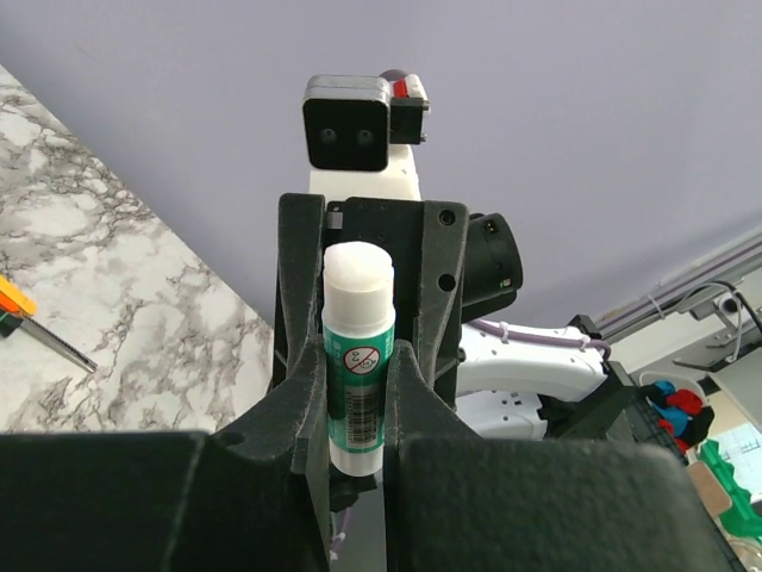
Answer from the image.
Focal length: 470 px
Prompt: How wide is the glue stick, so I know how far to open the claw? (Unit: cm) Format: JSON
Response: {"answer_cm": 1.6}

